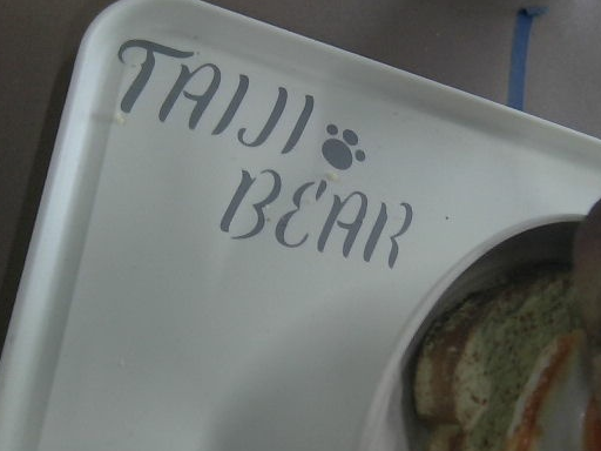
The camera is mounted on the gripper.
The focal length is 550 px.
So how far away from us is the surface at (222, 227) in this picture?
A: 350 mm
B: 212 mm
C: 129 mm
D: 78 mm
B: 212 mm
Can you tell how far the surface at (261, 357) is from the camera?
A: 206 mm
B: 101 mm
A: 206 mm
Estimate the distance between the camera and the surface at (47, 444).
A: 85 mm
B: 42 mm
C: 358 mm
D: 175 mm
D: 175 mm
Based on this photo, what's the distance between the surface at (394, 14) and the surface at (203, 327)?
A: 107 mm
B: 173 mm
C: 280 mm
B: 173 mm
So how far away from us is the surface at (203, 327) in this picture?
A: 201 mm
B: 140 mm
A: 201 mm
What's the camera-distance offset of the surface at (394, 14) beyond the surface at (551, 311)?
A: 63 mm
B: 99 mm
B: 99 mm
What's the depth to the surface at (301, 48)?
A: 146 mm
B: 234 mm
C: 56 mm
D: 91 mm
B: 234 mm
